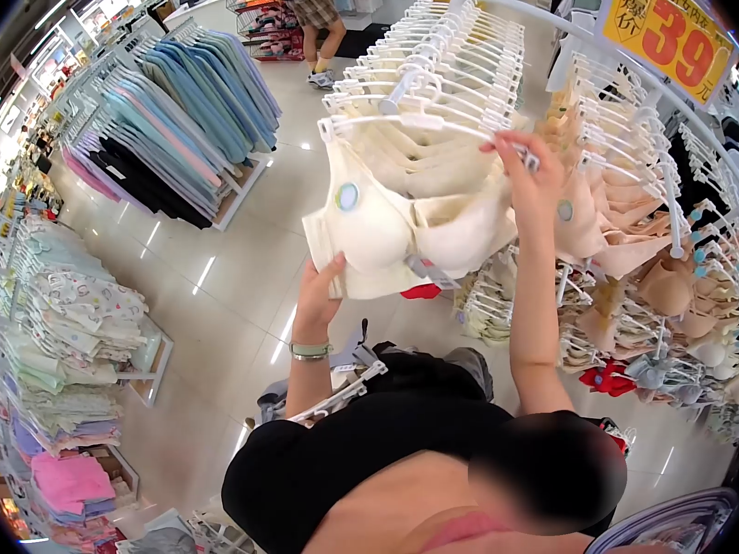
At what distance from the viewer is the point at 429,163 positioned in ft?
1.421

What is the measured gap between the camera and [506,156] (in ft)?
0.819

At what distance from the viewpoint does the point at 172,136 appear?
0.874 m

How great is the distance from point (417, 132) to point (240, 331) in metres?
1.499

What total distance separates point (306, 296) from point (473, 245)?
0.757 ft

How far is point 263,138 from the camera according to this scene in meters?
1.329

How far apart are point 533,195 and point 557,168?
0.141 ft

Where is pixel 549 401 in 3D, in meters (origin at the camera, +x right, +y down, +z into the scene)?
(0.231, 0.160, 0.286)

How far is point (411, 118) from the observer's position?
0.906 feet

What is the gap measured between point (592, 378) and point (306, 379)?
3.939 feet

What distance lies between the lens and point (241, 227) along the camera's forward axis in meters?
1.699

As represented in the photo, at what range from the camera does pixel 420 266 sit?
1.291 ft

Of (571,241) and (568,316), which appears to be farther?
(568,316)

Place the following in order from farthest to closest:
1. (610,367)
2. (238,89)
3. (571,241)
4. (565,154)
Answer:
(238,89), (610,367), (571,241), (565,154)

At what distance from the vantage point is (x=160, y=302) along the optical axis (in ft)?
5.508

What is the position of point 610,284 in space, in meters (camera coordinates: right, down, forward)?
(0.719, 0.023, 0.620)

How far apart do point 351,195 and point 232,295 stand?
156.5 centimetres

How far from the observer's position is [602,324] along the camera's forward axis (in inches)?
24.33

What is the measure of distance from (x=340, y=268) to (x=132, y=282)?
2251 mm

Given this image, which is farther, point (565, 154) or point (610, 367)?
point (610, 367)

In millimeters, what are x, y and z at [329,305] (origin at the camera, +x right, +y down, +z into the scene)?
(-57, 40, 400)

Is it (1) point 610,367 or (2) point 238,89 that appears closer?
(1) point 610,367

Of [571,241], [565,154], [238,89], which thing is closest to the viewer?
[565,154]
